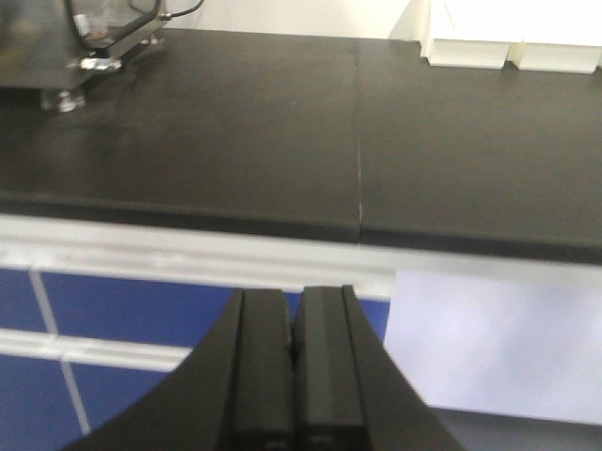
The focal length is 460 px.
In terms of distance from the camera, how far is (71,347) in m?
0.582

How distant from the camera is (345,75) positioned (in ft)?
2.587

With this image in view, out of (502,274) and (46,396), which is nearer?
(502,274)

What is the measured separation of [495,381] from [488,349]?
9.4cm

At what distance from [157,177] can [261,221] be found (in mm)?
133

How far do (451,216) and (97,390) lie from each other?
50.3 cm

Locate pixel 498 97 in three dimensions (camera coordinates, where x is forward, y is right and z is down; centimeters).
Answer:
(71.8, 31.9, -16.7)

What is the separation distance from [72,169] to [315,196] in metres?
0.261

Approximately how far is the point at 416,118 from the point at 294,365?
586 mm

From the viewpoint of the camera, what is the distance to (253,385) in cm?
8.4

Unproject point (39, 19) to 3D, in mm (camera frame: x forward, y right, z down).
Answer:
(567, -308, -227)

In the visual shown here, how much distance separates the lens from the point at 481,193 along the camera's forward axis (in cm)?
47.3

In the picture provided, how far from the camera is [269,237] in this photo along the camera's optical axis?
43.9 centimetres

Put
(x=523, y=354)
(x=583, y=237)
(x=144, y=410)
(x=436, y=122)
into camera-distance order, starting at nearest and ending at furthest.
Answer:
(x=144, y=410) → (x=583, y=237) → (x=436, y=122) → (x=523, y=354)

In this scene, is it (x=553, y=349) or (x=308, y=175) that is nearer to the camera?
(x=308, y=175)

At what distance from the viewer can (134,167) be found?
1.646 ft

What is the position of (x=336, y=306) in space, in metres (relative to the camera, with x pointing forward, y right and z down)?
(0.103, 0.010, 0.023)

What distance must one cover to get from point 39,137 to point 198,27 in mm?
620

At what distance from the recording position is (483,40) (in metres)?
0.813

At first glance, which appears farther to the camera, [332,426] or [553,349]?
[553,349]

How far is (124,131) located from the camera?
1.895ft

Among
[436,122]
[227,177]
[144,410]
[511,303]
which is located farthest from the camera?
[511,303]

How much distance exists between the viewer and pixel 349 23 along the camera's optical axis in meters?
1.036
